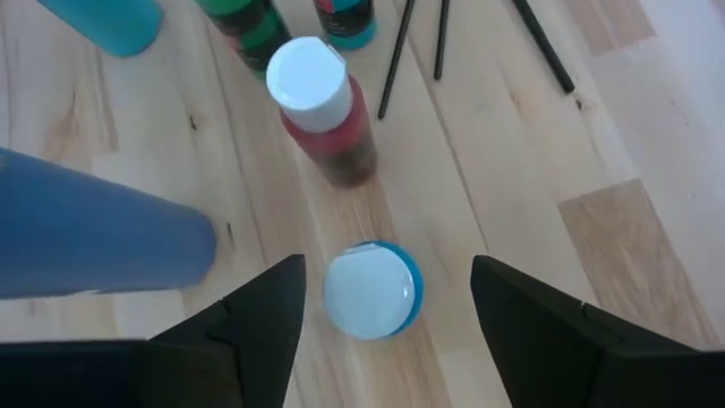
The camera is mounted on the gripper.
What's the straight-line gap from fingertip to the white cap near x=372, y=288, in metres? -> Around 0.011 m, I'd say.
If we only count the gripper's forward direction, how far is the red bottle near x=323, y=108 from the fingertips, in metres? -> Approx. 0.028 m.
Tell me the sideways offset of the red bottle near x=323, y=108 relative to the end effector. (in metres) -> Maybe 0.024 m to the left.
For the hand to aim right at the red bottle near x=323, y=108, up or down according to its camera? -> The answer is up.
